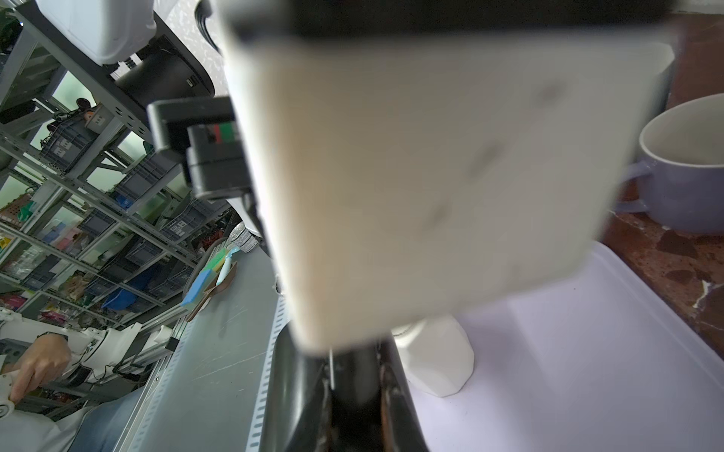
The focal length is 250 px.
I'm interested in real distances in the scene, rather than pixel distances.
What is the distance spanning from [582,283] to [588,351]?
0.067m

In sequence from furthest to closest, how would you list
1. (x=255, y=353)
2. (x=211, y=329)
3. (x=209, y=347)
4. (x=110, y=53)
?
(x=211, y=329)
(x=209, y=347)
(x=255, y=353)
(x=110, y=53)

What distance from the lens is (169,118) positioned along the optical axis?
0.249 feet

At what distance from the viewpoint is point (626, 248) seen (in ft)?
0.876

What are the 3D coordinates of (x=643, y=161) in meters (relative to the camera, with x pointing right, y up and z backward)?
(0.267, 0.057, -0.233)

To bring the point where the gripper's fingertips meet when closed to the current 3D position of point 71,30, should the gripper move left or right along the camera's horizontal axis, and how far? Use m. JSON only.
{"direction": "left", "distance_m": 0.240}

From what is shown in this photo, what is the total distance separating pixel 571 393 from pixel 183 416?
0.640 meters

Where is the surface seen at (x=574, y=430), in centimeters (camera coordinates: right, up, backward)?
(18.4, -15.7, -21.1)

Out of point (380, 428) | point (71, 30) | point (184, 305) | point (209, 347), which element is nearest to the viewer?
point (380, 428)

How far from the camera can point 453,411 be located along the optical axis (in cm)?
26.6

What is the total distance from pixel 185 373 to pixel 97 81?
593 mm

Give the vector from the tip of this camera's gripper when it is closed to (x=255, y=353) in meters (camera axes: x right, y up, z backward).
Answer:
(-0.192, -0.178, -0.400)

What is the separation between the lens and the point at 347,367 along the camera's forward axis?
0.081 metres

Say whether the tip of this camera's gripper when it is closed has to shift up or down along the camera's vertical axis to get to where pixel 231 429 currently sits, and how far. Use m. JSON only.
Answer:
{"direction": "down", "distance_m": 0.258}

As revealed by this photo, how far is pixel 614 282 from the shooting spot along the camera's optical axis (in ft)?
0.829

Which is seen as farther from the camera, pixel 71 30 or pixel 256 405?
pixel 256 405

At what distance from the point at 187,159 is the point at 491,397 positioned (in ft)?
1.035

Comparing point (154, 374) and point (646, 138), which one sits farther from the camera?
point (154, 374)

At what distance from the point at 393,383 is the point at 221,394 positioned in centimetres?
53.8

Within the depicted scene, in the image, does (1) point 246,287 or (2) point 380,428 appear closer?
(2) point 380,428

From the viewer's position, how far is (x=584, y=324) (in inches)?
9.72

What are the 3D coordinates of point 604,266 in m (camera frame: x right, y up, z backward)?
(0.263, -0.037, -0.265)

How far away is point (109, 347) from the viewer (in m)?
0.799

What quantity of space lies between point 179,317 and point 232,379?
0.435 m

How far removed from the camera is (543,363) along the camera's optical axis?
247 mm

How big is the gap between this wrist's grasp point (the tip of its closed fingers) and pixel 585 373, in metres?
0.256

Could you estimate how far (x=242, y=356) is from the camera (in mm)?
509
